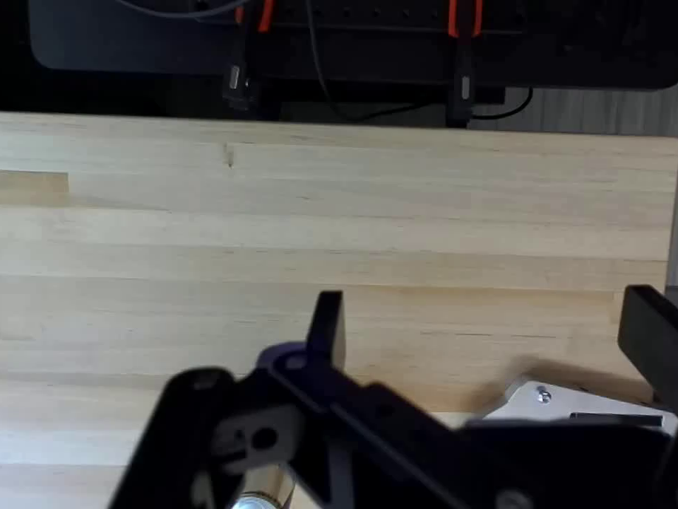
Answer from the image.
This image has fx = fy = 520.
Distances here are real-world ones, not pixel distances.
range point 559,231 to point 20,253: 527 millimeters.
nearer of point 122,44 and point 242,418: Point 242,418.
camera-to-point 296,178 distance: 505 millimeters.
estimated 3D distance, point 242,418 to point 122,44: 495 millimeters.
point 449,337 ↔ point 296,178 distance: 220 millimeters.
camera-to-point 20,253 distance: 534 millimeters.
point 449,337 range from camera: 518 millimeters.
